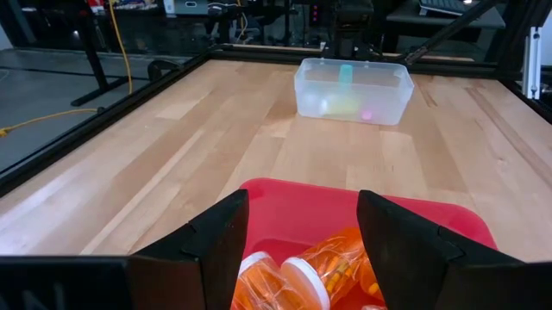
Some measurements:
How would you describe where the orange bottle at pixel (263, 292) is, relative to the fingers, on all three gripper axes, in inches?

0.8 inches left, then 3.5 inches down, then 1.7 inches forward.

To aim straight at the white cap at pixel (299, 272), how far up or down in the tool frame should the gripper travel, in inches?

3.2 inches down.

